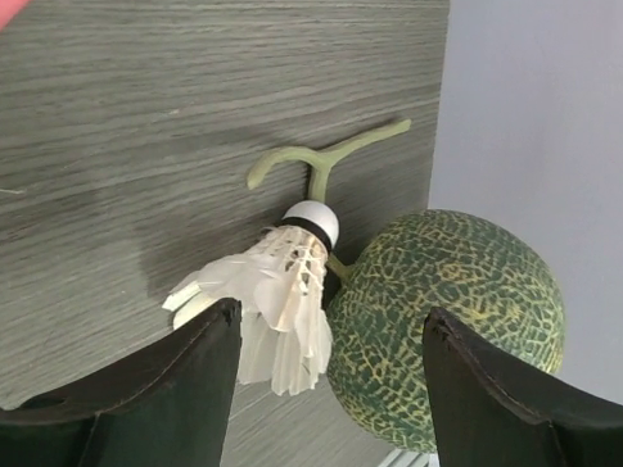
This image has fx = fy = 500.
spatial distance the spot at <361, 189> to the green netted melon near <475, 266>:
9.0 centimetres
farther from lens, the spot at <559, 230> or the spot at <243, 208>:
the spot at <559, 230>
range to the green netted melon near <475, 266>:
20.8 centimetres
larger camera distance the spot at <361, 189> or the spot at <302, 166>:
the spot at <361, 189>
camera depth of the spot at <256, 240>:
23.0 centimetres
